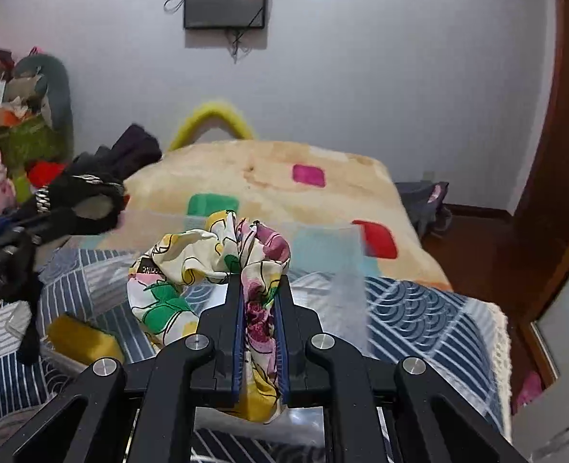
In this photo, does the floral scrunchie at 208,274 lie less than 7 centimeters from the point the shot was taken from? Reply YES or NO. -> NO
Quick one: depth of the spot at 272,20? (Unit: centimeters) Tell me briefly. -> The depth of the spot at 272,20 is 115.6 centimeters.
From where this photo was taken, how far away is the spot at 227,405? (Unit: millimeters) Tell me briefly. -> Seen from the camera, the spot at 227,405 lies at a depth of 69 millimeters.
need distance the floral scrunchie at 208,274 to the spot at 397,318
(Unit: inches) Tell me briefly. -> The 3D distance between the floral scrunchie at 208,274 and the spot at 397,318 comes to 7.6 inches.
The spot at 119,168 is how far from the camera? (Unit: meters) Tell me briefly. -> Relative to the camera, the spot at 119,168 sits at a depth of 0.723 meters.
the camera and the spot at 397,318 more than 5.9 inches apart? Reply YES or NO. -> YES
